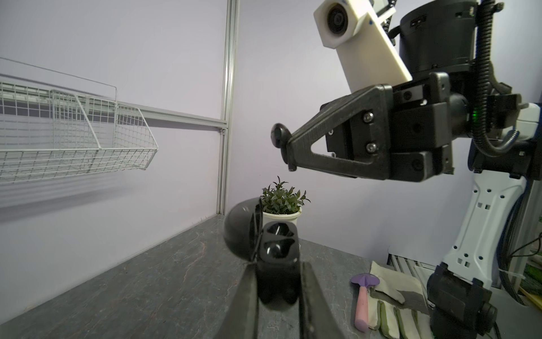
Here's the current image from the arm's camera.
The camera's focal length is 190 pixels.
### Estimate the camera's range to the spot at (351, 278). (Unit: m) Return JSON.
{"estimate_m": 0.529}

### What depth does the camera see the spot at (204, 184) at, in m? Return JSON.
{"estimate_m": 0.815}

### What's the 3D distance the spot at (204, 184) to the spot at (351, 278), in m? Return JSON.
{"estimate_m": 0.631}

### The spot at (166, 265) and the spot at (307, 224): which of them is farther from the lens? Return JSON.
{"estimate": "spot at (307, 224)"}

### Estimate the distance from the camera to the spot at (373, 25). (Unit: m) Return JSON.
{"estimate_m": 0.139}

